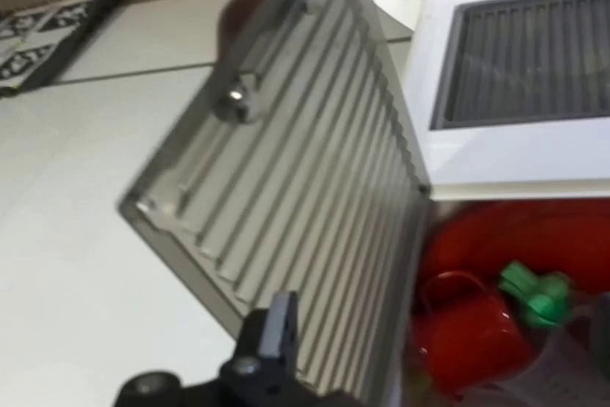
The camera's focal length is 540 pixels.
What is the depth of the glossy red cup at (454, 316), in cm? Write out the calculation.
Actual size ≈ 10.6 cm
Edges: (431, 277), (491, 379)
Size in the image = √((491 − 431)² + (379 − 277)²) = 118 px
Distance = focal length × actual size / size in the image = 540 × 10.6 / 118 = 48.5 cm
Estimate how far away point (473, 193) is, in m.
0.380
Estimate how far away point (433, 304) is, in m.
0.494
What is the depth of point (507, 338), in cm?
46.4
